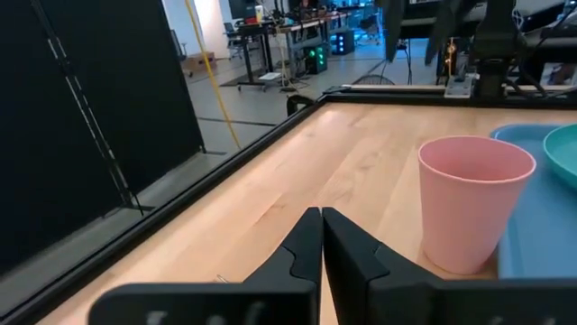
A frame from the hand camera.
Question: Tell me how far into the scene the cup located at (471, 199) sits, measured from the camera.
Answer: roughly 8 in

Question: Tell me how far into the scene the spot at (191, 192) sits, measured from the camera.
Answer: roughly 16 in

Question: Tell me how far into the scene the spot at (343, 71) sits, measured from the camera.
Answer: roughly 150 in

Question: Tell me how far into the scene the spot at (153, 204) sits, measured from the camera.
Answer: roughly 72 in

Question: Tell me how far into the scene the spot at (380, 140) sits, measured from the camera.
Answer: roughly 20 in

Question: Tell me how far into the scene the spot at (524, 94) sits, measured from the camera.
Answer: roughly 22 in

